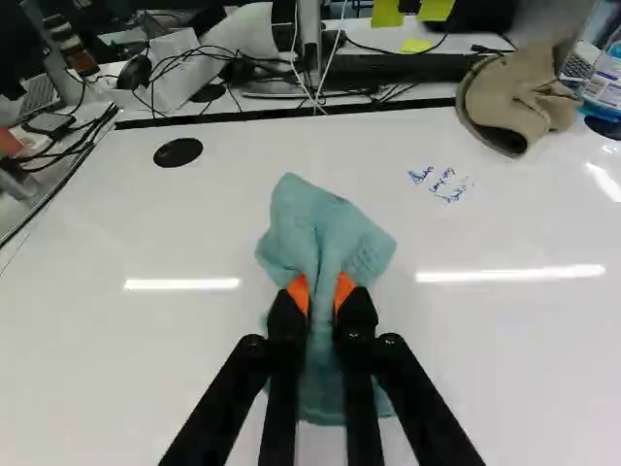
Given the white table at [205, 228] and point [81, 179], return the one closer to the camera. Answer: That would be the white table at [205, 228].
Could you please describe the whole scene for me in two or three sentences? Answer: A black gripper with orange parts near its tips is positioned at a crumpled teal cloth on a glossy white table. A crumpled beige cap lies toward the upper right, and there is some blue handwriting on the table near it. The far edge of the workspace is cluttered with black cables, yellow sticky notes and assorted equipment.
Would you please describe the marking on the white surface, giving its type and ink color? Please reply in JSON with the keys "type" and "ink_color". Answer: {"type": "handwriting", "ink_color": "blue"}
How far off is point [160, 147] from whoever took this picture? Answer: Roughly 440 millimetres from the viewpoint.
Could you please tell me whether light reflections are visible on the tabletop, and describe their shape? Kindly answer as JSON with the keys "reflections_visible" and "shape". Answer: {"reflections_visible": true, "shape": "long, thin bright streaks"}
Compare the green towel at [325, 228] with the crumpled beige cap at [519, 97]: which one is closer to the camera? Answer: The green towel sits closer.
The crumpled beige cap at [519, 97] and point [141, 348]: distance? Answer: Approximately 699 millimetres.
